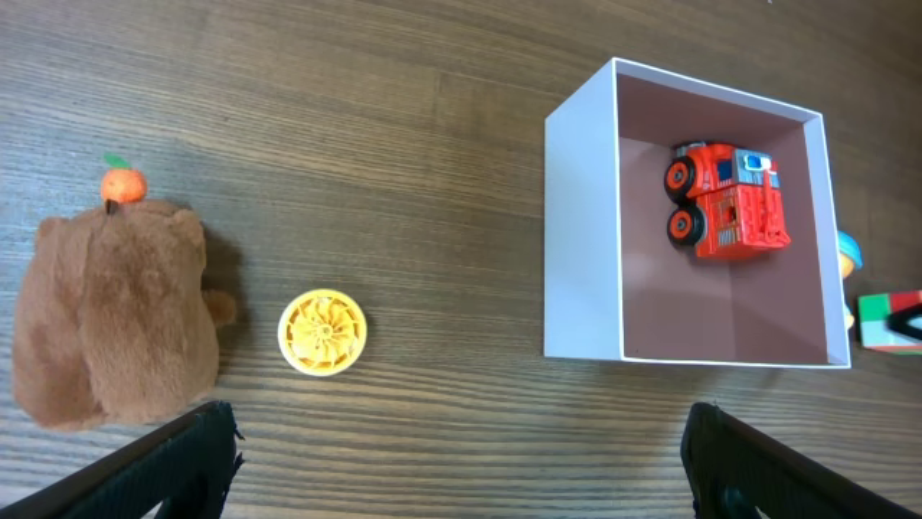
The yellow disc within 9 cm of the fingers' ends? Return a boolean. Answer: false
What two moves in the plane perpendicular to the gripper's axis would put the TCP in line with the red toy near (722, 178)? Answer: 20.1 cm right, 2.9 cm down
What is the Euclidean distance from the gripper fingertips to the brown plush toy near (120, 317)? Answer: 17.8 cm
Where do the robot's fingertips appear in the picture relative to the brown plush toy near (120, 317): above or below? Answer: below
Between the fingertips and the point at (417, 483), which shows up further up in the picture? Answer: the fingertips
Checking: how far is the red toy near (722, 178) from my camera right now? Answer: 35.9 cm
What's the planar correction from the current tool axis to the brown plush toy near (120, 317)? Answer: 14.5 cm left, 3.7 cm down
